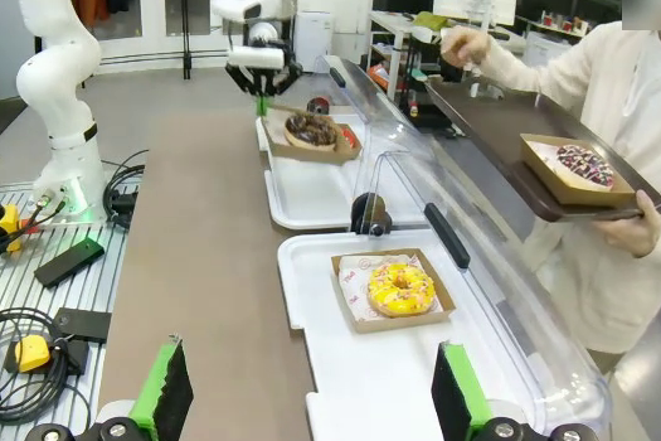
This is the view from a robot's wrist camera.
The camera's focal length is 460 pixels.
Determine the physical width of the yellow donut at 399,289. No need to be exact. 4 inches.
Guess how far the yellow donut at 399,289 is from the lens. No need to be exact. 24 inches.
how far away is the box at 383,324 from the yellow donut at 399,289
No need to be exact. 2 inches.
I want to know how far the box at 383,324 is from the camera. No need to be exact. 23 inches.
